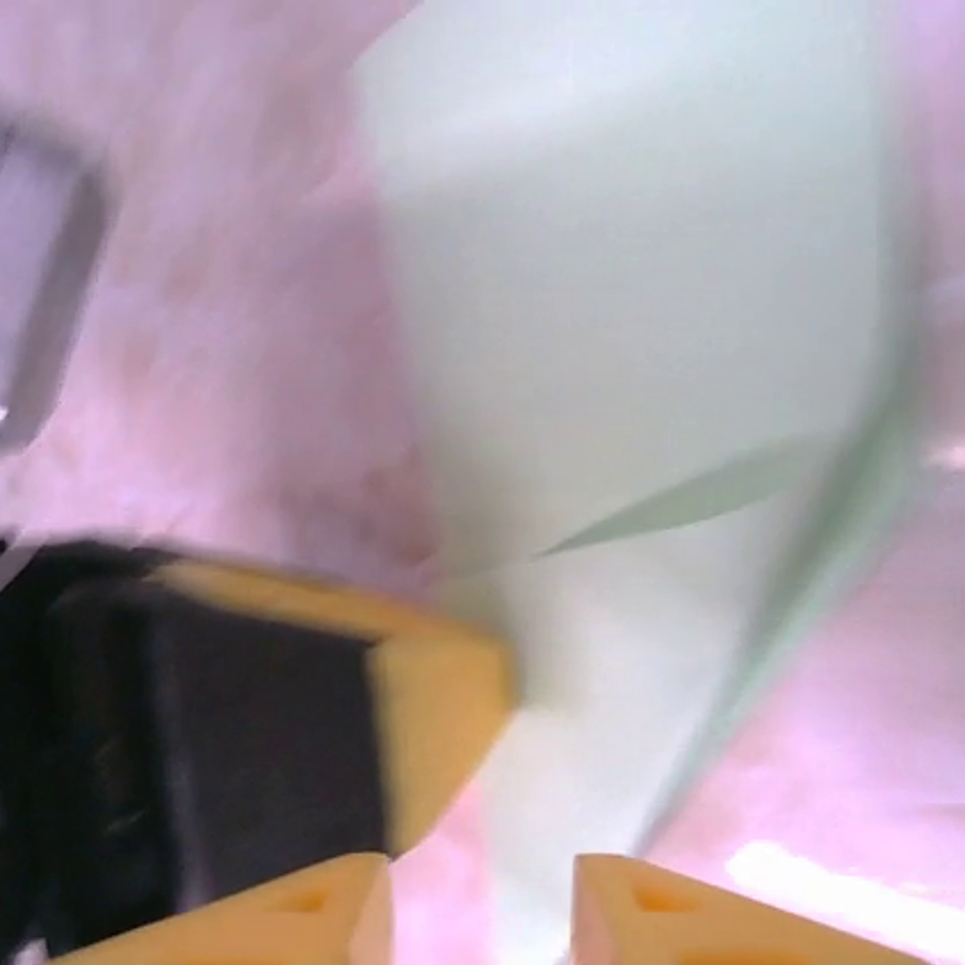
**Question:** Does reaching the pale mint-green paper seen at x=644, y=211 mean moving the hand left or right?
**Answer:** Right.

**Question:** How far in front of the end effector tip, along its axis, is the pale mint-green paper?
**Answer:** 8 centimetres.

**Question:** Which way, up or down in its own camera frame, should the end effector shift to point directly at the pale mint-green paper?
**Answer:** Up.

